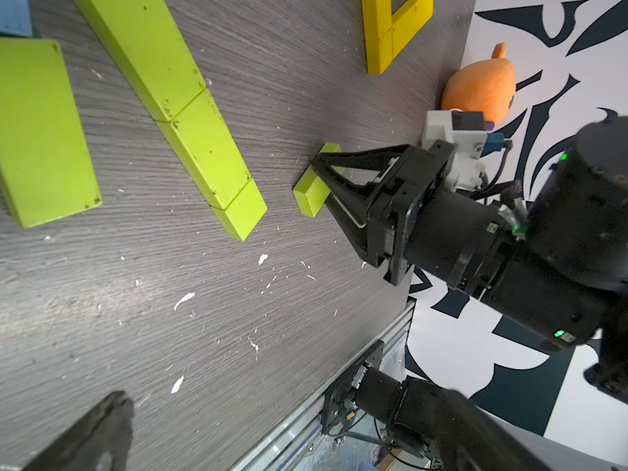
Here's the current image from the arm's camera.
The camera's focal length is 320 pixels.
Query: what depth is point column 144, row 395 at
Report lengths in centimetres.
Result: 18.8 cm.
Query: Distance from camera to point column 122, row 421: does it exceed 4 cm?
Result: Yes.
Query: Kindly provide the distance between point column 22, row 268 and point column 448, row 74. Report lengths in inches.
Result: 25.2 in.
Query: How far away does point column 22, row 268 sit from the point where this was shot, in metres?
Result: 0.120 m.
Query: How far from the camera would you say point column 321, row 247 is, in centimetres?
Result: 33.8 cm.
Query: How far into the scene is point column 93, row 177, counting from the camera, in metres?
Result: 0.124 m.
